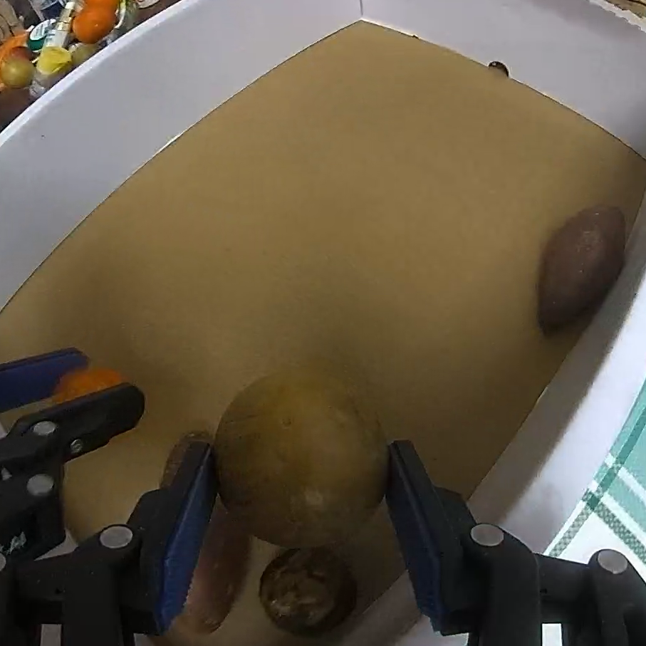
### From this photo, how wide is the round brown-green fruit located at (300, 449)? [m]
0.043 meters

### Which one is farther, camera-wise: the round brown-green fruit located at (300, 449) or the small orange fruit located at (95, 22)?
The small orange fruit

